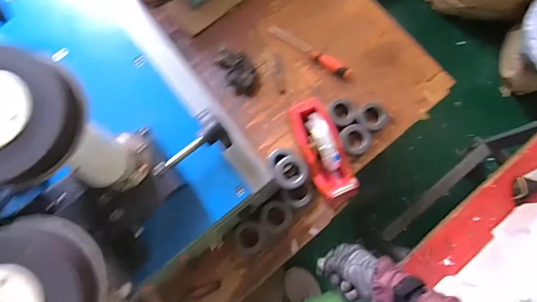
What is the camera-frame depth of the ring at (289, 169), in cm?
69.5
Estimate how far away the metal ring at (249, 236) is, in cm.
69.5
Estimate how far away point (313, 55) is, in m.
0.783
